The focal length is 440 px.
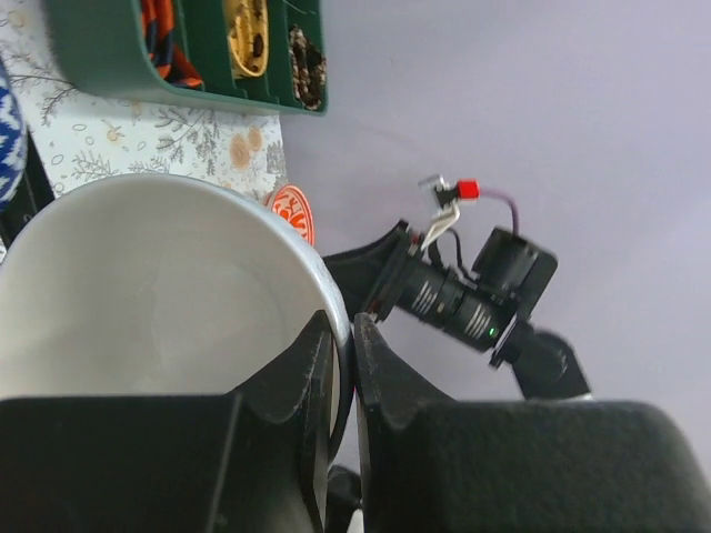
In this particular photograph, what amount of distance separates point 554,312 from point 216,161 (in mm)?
483

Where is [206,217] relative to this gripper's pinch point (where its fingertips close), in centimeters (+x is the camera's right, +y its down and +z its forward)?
(-4.5, -3.6, -0.6)

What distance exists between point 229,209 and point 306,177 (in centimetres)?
53.0

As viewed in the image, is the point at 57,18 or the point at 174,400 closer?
the point at 174,400

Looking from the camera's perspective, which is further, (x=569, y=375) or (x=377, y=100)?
(x=377, y=100)

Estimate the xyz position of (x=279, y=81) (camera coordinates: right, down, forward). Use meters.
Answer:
(-0.075, -0.209, 0.480)

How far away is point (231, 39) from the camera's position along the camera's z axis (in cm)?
37.3

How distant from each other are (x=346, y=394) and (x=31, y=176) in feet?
0.662

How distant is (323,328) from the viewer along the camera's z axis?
0.411 feet

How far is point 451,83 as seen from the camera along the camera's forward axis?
55.0 centimetres

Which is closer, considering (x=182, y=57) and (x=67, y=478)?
(x=67, y=478)

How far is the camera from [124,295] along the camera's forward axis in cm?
16.8

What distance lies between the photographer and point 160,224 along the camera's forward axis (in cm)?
14.7

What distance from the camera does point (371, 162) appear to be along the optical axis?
0.617 meters

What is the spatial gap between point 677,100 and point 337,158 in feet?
1.349

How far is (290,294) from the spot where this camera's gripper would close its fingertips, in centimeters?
2.7

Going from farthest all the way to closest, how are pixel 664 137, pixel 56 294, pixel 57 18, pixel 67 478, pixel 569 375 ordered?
pixel 664 137 → pixel 569 375 → pixel 57 18 → pixel 56 294 → pixel 67 478

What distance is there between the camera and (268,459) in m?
0.047

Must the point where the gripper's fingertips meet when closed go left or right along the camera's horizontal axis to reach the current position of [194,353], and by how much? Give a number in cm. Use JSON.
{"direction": "left", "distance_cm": 6.1}

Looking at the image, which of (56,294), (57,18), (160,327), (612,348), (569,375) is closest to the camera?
(56,294)

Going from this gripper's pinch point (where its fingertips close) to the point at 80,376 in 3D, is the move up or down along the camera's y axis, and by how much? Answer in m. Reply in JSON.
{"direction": "down", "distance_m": 0.023}

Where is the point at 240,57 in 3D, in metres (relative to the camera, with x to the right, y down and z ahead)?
(-0.097, -0.194, 0.393)

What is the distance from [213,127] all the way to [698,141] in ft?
1.766

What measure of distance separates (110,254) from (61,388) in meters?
0.055

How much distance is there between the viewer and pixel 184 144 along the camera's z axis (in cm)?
41.8

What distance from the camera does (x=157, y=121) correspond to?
15.07 inches

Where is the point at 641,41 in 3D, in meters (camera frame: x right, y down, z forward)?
(0.325, -0.252, 0.474)
